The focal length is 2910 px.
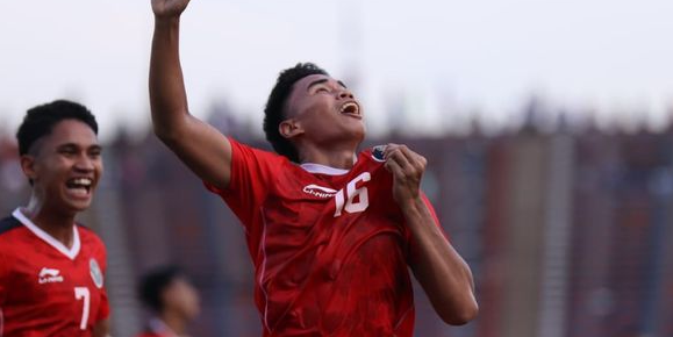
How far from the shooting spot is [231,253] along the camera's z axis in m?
49.7

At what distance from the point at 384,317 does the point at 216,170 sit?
65 centimetres

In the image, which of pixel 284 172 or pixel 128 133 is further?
pixel 128 133

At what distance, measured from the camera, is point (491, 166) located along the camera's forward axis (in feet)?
174

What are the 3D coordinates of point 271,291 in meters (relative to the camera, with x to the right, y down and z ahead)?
(-0.19, 0.35, 8.33)

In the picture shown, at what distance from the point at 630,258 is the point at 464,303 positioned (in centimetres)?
4111

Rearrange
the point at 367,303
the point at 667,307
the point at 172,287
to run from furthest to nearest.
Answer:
the point at 667,307 > the point at 172,287 > the point at 367,303

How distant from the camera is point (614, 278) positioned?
1901 inches

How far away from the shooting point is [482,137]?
54073 mm

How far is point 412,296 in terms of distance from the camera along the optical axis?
8636 millimetres

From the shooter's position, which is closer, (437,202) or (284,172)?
(284,172)

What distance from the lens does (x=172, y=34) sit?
306 inches

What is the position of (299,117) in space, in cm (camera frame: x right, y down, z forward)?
(-11, -15, 859)

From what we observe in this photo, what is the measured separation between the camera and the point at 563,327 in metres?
45.8

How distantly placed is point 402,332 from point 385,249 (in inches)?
12.5

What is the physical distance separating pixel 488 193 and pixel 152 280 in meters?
35.8

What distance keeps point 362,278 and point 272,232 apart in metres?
0.34

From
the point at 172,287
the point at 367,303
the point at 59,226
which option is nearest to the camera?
the point at 367,303

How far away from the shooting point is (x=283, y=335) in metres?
8.27

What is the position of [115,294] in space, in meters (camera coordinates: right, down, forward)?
(-3.62, 2.07, 47.80)

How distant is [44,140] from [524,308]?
36496 mm

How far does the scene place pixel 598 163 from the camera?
52.4m
